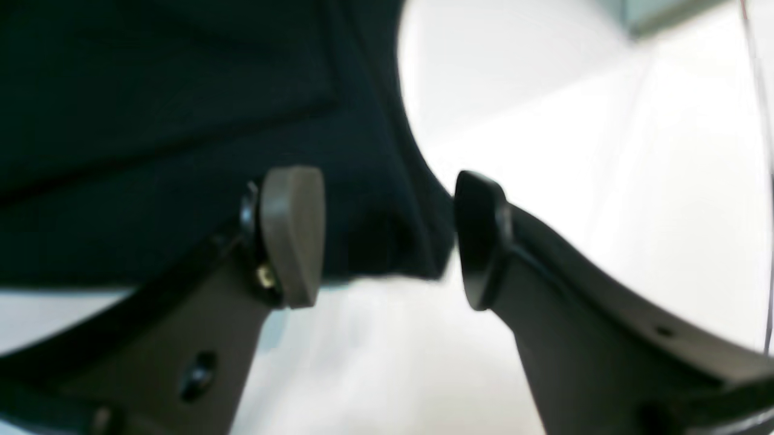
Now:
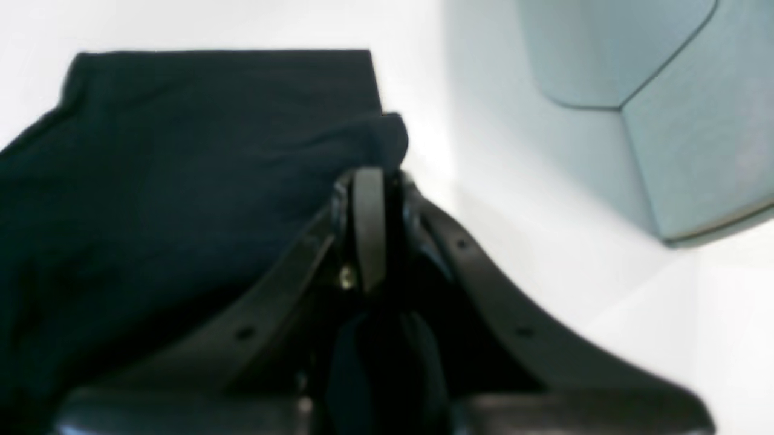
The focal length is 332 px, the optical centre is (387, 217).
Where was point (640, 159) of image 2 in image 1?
out of view
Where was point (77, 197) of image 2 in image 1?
out of view
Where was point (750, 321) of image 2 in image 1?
[684, 123]
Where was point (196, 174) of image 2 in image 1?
out of view
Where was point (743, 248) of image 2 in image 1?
[701, 55]
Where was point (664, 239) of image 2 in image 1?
[630, 32]
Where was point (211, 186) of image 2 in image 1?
out of view
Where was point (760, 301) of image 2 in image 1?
[699, 107]
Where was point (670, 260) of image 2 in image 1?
[631, 54]
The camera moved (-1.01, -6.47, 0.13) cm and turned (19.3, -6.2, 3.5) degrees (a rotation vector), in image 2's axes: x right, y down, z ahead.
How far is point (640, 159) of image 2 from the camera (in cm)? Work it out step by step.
In image 1: out of view, so can't triangulate
Estimated depth ≈ 21.9 cm
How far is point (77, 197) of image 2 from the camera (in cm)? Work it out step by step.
In image 1: out of view, so can't triangulate
Estimated depth ≈ 16.3 cm
